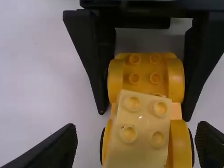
Q1. Distance between end-effector fingertips and the pale yellow four-stud block at pixel (143, 132)?
A1. 7 millimetres

